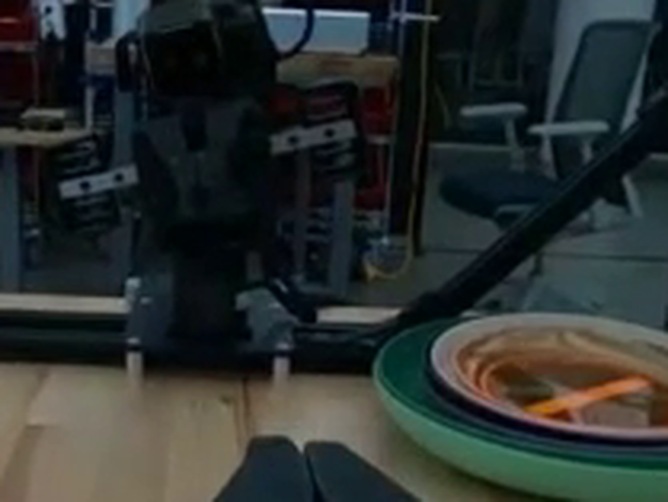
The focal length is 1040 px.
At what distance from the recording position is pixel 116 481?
1.874 ft

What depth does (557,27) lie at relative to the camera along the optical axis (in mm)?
5122

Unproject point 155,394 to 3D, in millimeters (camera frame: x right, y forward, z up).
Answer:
(-125, 706, -100)

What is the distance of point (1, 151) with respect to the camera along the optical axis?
3.29 m

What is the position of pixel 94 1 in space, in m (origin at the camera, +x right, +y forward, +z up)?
(-0.724, 3.102, 0.745)

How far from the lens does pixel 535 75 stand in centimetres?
516.9

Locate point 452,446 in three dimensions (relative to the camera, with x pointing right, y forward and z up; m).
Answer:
(0.066, 0.591, -0.111)

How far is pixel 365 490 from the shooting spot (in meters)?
0.09

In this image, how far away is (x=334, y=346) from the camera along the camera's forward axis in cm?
78.3

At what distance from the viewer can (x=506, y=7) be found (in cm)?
511.8

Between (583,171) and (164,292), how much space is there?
325 millimetres

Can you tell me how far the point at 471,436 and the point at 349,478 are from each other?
0.50 meters

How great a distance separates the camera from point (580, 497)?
1.866 ft

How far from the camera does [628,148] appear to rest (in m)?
0.77
